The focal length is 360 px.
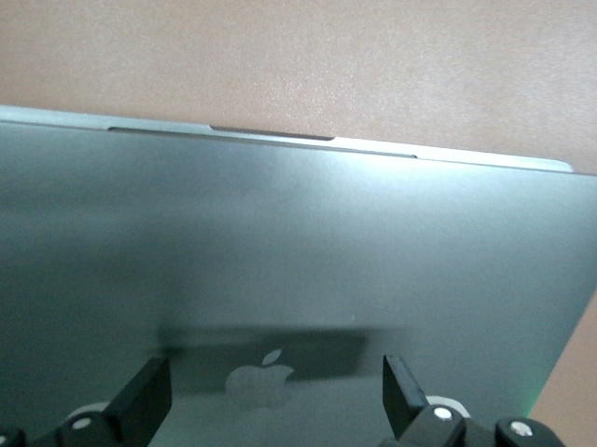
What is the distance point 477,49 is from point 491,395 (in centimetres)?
17.7

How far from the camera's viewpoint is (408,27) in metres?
0.158

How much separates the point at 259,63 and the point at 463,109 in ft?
0.320

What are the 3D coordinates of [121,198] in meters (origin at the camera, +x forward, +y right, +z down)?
(0.132, -0.066, -0.011)

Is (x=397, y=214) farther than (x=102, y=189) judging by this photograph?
Yes

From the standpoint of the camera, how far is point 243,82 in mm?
155

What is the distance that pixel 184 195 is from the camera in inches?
5.32

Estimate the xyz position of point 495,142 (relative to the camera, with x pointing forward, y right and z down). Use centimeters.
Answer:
(17.8, 9.6, -4.2)

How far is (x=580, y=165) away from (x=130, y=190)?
0.711ft

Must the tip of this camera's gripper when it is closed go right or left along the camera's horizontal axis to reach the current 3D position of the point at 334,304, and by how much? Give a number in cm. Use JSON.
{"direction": "right", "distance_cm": 2.5}

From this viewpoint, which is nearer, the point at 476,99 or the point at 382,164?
the point at 382,164

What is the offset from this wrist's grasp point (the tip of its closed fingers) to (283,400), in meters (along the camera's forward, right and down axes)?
(0.008, 0.002, 0.021)

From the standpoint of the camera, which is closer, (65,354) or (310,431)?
(65,354)

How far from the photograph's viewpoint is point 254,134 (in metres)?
0.157

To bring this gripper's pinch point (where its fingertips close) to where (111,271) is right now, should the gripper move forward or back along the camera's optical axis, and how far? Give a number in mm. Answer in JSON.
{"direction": "back", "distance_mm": 25}

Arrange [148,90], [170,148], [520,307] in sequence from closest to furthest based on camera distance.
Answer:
1. [170,148]
2. [148,90]
3. [520,307]

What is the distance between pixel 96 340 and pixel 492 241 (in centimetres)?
17.6

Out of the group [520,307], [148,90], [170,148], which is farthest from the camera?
[520,307]

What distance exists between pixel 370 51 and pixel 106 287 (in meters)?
0.148

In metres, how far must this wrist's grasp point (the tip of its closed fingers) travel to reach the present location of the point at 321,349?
0.020

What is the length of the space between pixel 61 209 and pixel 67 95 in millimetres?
52

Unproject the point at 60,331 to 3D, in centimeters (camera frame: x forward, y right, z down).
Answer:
(14.3, -9.6, 4.2)

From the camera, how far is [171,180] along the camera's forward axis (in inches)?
5.23

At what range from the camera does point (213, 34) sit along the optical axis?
149 millimetres

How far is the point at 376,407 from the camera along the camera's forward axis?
18.4 cm

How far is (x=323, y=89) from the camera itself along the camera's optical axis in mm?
160

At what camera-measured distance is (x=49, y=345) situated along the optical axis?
144 millimetres
